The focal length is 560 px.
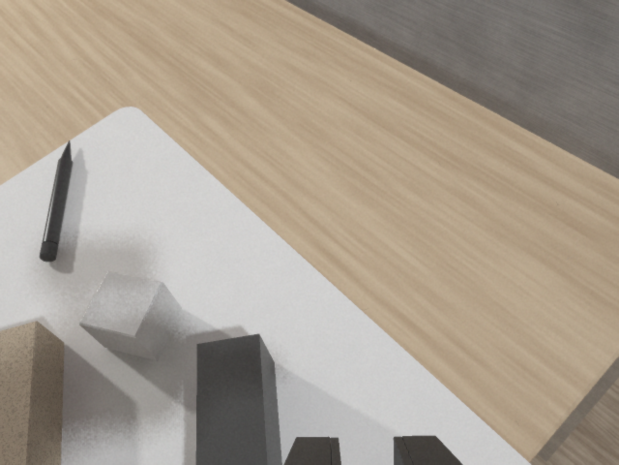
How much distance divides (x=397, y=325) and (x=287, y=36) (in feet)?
0.984

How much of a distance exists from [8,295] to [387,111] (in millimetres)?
306

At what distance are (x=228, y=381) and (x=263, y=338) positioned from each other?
0.058 metres

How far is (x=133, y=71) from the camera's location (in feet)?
1.682

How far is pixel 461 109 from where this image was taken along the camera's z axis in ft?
1.396

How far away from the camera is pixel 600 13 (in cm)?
43.1

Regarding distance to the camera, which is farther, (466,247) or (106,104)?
(106,104)

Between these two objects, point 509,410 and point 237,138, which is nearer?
point 509,410

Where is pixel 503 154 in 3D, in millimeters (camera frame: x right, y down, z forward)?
(137, -55, 395)

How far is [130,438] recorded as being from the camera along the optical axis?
31.9cm

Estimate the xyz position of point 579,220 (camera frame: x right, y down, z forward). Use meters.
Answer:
(0.172, -0.008, 0.357)

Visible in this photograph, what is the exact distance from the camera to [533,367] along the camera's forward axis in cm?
30.9

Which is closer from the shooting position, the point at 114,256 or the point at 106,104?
the point at 114,256

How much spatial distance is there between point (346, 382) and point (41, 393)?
17.2 cm

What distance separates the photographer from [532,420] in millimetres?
293

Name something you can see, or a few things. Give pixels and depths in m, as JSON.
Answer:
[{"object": "marker", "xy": [56, 206], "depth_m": 0.415}, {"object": "block", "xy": [237, 403], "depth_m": 0.279}]

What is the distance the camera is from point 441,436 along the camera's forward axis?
0.968 feet

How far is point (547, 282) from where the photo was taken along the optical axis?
13.22 inches
